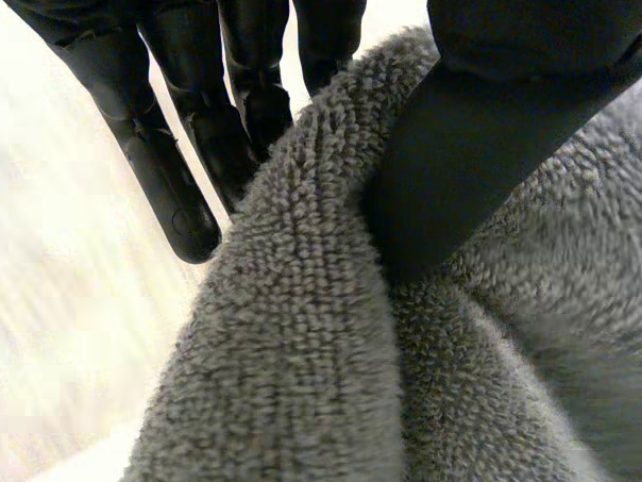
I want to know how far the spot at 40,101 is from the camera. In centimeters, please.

53.1 cm

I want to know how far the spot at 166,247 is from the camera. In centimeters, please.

60.3 cm

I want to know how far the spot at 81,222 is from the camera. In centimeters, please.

55.2 cm

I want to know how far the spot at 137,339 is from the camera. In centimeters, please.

58.5 cm

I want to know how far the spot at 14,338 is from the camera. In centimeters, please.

51.7 cm

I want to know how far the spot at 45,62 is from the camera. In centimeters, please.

53.2 cm

